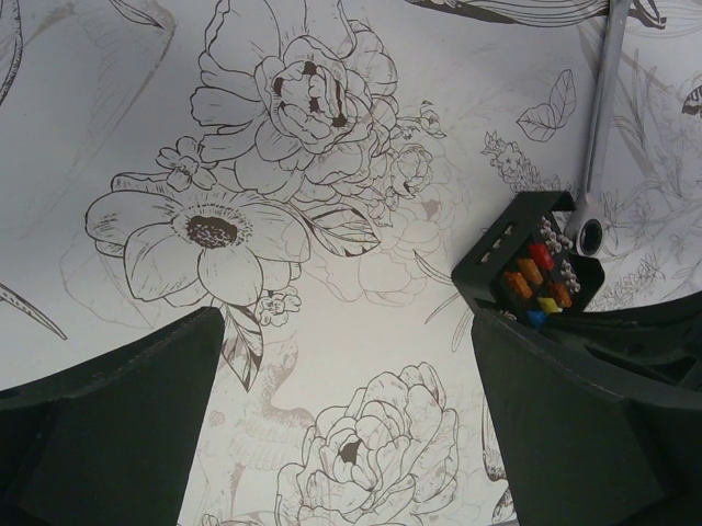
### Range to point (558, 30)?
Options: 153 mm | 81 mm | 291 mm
291 mm

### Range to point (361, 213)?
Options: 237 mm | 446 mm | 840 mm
237 mm

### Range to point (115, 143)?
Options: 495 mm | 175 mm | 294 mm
175 mm

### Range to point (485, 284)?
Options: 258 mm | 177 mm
258 mm

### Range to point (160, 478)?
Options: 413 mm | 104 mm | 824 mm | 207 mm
104 mm

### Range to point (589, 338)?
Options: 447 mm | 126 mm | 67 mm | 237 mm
237 mm

